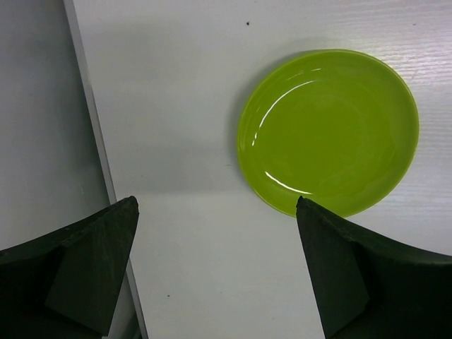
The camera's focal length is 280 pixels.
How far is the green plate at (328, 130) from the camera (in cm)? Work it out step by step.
Physical size ~ 15.1 cm
Edge pixels: (237, 130), (419, 135)
Apparent size = sqrt((419 - 237)**2 + (135 - 130)**2) = 182 px
Distance = focal length * physical size / apparent size = 280 * 15.1 / 182 = 23.2 cm
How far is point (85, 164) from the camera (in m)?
0.347
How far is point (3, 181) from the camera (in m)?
0.255
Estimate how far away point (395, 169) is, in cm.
24.1
